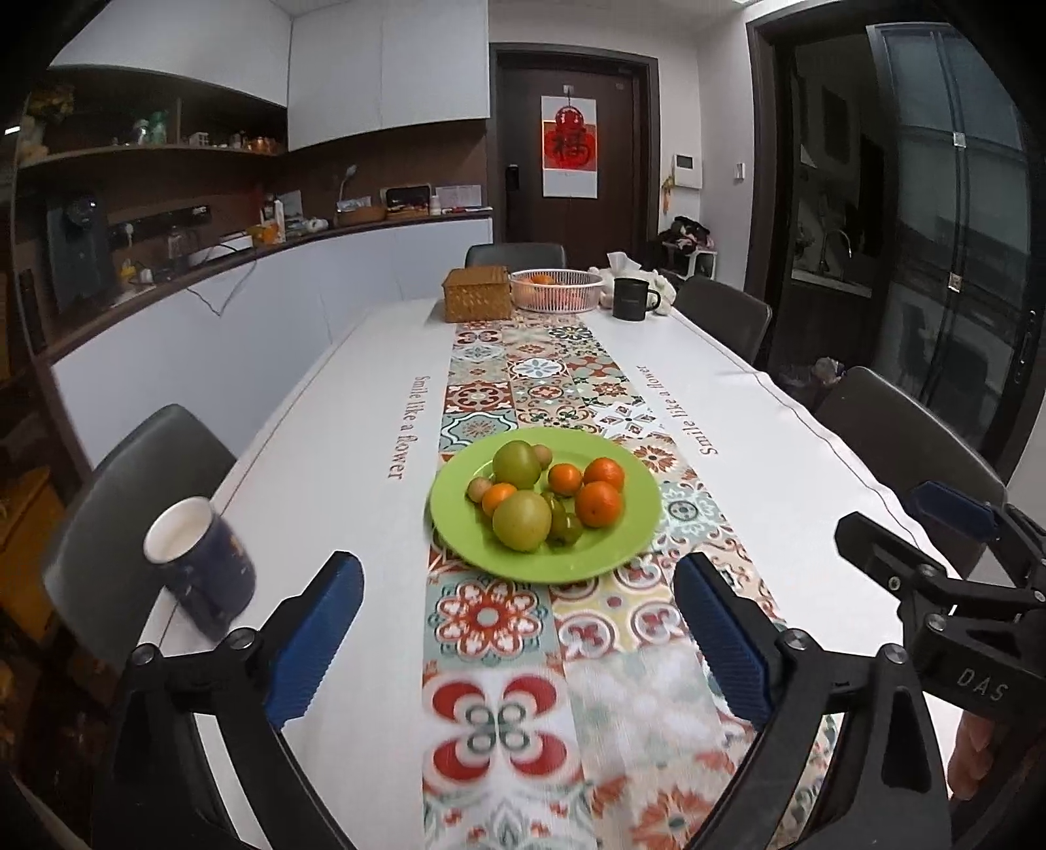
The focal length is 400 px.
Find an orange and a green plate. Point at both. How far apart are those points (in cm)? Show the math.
Orange: at (597, 503), depth ≈ 34.2 cm
Green plate: at (463, 526), depth ≈ 35.1 cm
Difference in the image plane ≈ 11.9 cm
Depth difference = 35.1 - 34.2 = 0.9 cm
Total distance = √(difference in the image plane² + depth difference²) = √(11.9² + 0.9²) = 11.9 cm
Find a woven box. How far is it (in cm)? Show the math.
Pixel: (474, 293)
Edges: (444, 296), (509, 291)
Size in pixels = √((509 - 444)² + (296 - 291)²) = 65 px
Real size ≈ 15.0 cm
Depth = focal length · real size / size in pixels = 400 · 15.0 / 65 = 92.3 cm
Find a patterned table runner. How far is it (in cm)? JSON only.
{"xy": [579, 721], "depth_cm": 21.5}
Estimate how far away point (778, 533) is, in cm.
34.1
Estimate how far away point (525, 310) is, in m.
0.99
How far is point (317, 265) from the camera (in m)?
1.67
